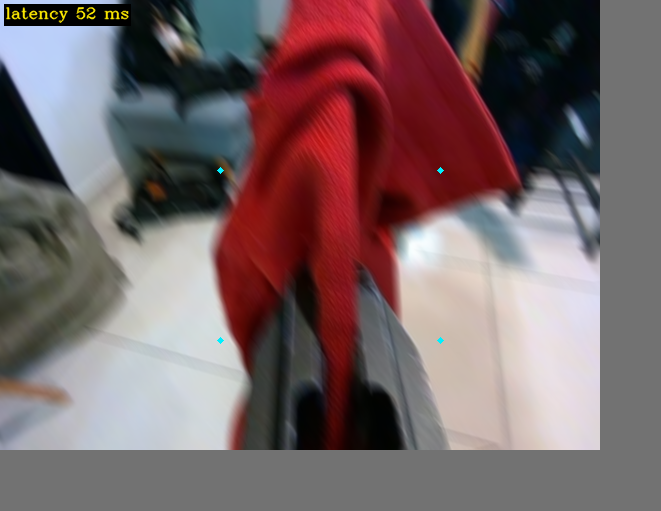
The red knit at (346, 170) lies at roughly 75 millimetres from the camera.
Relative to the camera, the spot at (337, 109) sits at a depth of 79 millimetres.
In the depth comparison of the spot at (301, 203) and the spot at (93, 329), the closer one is the spot at (301, 203).
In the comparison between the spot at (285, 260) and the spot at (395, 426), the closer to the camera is the spot at (395, 426).
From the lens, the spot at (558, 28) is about 949 millimetres away.
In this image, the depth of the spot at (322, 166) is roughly 75 millimetres.
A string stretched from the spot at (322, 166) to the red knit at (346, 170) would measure 5 millimetres.
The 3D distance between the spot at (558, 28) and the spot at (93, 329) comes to 1446 millimetres.
